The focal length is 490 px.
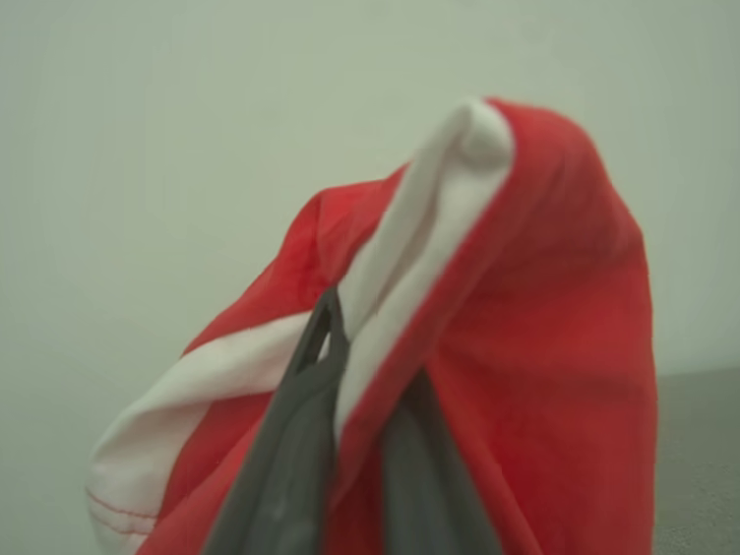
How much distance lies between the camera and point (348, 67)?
500 millimetres

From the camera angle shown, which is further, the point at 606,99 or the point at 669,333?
the point at 669,333

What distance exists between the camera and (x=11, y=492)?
0.63 meters

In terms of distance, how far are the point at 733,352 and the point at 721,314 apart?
6.8 centimetres

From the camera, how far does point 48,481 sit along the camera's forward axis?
63.0 centimetres

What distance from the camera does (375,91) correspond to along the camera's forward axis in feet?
1.67

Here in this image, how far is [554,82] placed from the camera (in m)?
0.52

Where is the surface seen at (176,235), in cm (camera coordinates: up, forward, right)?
(4.8, 54.7, -21.7)

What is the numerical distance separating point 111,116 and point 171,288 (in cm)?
19.4

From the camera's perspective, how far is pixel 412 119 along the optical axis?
0.52 m

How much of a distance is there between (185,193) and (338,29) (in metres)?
0.24

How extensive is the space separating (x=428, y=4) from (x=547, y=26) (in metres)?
0.13

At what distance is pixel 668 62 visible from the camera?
516mm

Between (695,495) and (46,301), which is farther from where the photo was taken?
(46,301)

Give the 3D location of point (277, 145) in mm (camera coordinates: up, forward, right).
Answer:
(143, 522, -98)

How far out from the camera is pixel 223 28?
0.48 meters

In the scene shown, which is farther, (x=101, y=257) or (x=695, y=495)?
(x=101, y=257)
